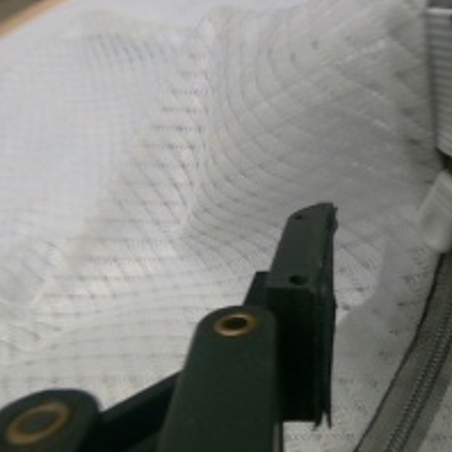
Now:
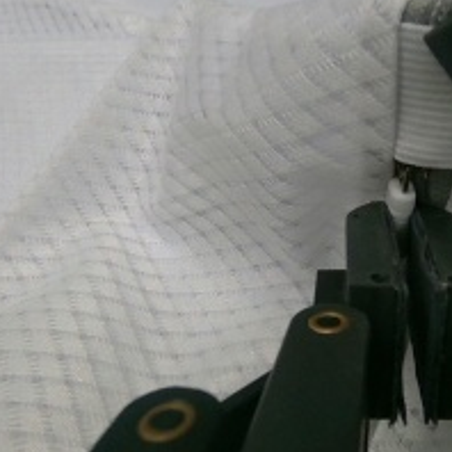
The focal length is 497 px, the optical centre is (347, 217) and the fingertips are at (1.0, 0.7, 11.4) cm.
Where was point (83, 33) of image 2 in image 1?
[145, 60]
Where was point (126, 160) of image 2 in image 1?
[174, 177]
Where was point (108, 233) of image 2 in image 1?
[166, 250]
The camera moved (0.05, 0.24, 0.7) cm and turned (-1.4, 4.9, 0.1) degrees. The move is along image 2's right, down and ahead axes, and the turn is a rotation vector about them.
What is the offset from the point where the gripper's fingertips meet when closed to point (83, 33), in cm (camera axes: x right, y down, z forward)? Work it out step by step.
Match in image 1: (145, 60)
Lens distortion: small
Without the rotation = (145, 60) rotated by (1.4, -4.9, -0.1) degrees = (91, 40)
Parallax in x = 91 − 83 = 8 px, too small to triangulate
Depth ≈ 22.4 cm
Right of the camera = (x − centre x) × depth / focal length = (83 − 347) × 22.4 / 497 = -11.9 cm
Down from the camera = (y − centre y) × depth / focal length = (33 − 217) × 22.4 / 497 = -8.3 cm
Offset = (right, down, depth) − fingertips = (-11.9, -8.3, 22.4) − (1.0, 0.7, 11.4) = (-12.9, -9.0, 11.0) cm
If I closed now, would that point be between the fingertips? no
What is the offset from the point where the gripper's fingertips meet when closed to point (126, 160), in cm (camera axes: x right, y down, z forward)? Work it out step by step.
Match in image 1: (174, 177)
Lens distortion: small
Without the rotation = (174, 177) rotated by (1.4, -4.9, -0.1) degrees = (124, 163)
Parallax in y = 163 − 160 = 3 px, too small to triangulate
Depth ≈ 16.5 cm
Right of the camera = (x − centre x) × depth / focal length = (126 − 347) × 16.5 / 497 = -7.3 cm
Down from the camera = (y − centre y) × depth / focal length = (160 − 217) × 16.5 / 497 = -1.9 cm
Offset = (right, down, depth) − fingertips = (-7.3, -1.9, 16.5) − (1.0, 0.7, 11.4) = (-8.3, -2.6, 5.1) cm
If I closed now, would that point be between the fingertips? no
